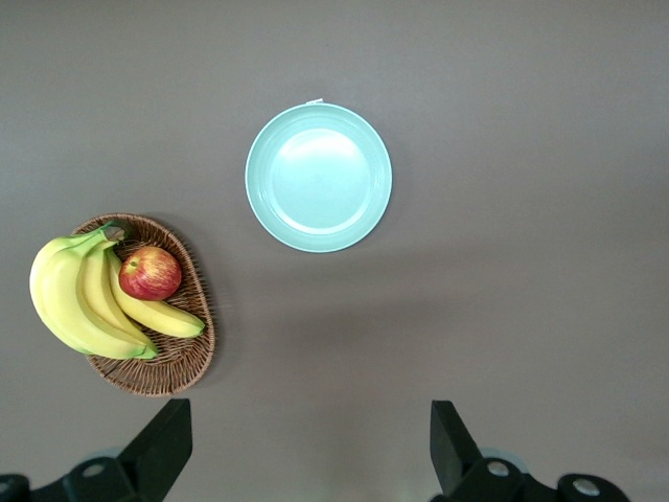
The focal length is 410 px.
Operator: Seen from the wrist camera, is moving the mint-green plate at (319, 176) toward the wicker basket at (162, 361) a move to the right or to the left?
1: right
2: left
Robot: 2
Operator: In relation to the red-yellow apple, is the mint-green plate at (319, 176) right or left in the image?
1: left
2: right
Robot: 2
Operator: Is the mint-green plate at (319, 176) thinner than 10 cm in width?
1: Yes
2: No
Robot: 2
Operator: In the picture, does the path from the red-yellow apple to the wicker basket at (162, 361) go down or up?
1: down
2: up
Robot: 1
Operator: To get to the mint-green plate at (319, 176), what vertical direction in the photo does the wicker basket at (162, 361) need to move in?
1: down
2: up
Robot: 2
